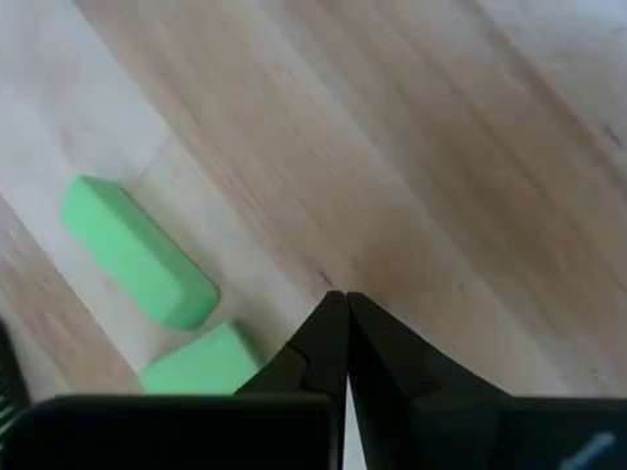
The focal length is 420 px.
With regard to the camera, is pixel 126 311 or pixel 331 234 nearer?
pixel 331 234

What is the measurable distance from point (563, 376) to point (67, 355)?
0.19 meters

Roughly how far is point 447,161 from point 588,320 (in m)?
0.04

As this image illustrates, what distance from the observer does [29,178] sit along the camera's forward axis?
0.522 feet

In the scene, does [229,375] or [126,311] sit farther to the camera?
[126,311]

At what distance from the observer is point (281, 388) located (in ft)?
0.20

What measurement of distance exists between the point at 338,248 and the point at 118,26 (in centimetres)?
9.1

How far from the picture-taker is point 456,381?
0.06 meters

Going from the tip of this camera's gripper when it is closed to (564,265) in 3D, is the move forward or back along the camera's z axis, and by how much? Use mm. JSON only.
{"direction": "back", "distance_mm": 19}

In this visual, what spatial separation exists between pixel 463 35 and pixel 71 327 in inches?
7.03

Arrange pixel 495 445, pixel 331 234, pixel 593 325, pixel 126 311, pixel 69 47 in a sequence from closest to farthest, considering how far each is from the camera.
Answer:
pixel 495 445 < pixel 593 325 < pixel 331 234 < pixel 69 47 < pixel 126 311

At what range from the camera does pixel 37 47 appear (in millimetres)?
138

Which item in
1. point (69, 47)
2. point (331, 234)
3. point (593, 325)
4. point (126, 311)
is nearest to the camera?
point (593, 325)

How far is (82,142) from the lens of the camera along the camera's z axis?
0.464 ft

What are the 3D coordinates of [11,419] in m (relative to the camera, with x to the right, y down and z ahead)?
(-0.144, 0.088, 0.198)

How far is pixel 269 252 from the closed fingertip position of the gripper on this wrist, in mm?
28

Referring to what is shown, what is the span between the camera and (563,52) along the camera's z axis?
0.08m

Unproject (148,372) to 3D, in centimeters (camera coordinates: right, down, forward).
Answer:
(-5.7, 4.7, 14.4)

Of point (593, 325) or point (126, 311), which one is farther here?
point (126, 311)

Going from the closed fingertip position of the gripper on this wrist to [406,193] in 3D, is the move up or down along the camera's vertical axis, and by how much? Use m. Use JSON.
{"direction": "up", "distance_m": 0.029}

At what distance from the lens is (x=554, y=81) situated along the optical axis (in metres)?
0.08

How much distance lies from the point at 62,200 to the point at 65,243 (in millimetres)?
18

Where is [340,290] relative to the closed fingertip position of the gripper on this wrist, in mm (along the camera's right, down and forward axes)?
(-1, -4, 6)

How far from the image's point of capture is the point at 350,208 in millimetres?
107

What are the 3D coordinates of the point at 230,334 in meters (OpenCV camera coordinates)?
(-0.025, 0.030, 0.125)

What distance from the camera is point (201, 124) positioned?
11.9 centimetres
